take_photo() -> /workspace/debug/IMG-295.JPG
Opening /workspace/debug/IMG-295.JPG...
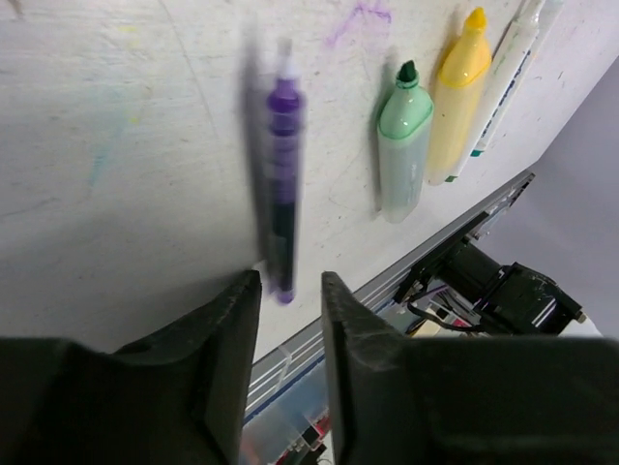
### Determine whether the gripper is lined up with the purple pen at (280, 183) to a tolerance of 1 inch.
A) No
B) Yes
A)

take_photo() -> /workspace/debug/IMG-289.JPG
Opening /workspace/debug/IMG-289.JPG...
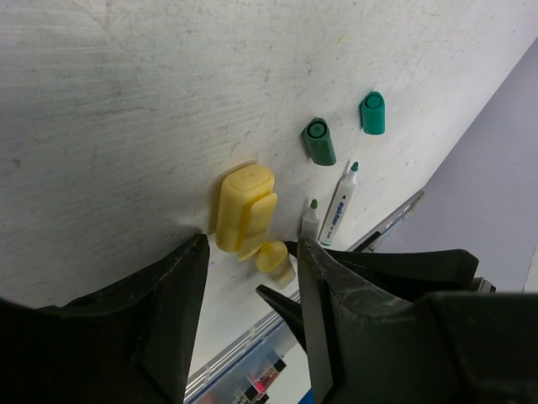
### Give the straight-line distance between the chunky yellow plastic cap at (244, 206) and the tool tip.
1.0 inches

